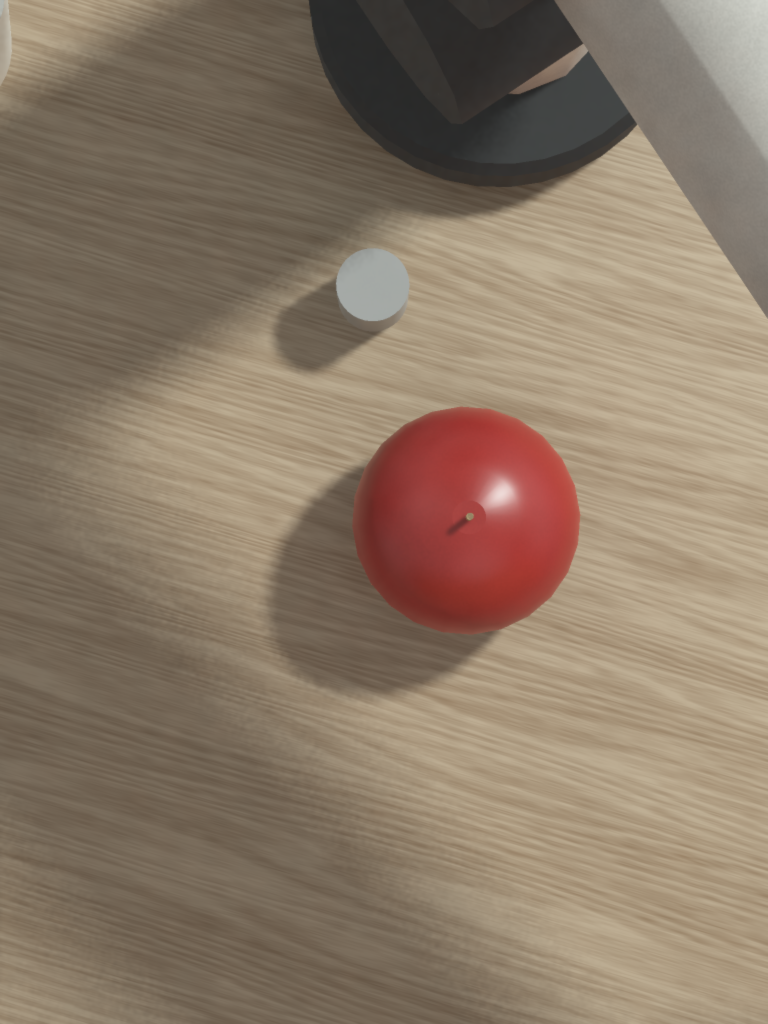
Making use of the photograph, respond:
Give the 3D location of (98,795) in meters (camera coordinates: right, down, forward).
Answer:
(-0.109, 0.108, 1.071)

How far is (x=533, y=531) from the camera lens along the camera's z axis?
1.003 m

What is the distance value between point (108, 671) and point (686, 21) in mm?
451

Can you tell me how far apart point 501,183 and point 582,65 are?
55 millimetres

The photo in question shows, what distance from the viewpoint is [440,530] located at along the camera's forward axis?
0.999 metres

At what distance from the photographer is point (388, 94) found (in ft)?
3.431

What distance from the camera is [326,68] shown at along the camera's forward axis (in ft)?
3.464

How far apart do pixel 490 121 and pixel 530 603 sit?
0.181 metres

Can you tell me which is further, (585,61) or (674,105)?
(585,61)

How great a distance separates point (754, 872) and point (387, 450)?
21.8 centimetres

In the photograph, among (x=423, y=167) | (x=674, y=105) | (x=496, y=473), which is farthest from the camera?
(x=423, y=167)

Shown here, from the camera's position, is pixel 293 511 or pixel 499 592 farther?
pixel 293 511

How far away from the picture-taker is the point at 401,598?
1017mm

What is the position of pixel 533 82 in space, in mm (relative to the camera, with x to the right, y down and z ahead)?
(55, -158, 1033)

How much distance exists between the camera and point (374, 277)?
3.412ft

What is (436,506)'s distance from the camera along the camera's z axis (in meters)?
0.999

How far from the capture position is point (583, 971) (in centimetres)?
106.9
